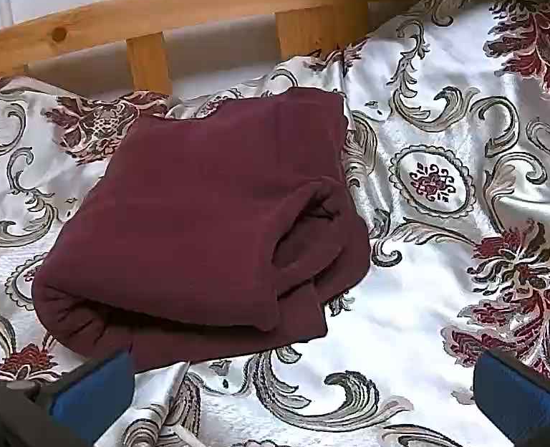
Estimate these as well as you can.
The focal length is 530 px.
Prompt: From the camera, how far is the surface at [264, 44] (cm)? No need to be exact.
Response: 67 centimeters

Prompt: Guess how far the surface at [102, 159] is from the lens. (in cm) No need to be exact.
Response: 57 centimeters

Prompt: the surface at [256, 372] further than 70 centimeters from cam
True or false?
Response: False

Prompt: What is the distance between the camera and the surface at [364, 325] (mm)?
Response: 303 millimeters

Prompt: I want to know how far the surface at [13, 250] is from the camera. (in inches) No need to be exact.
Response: 17 inches

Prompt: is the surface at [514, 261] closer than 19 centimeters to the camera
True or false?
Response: False

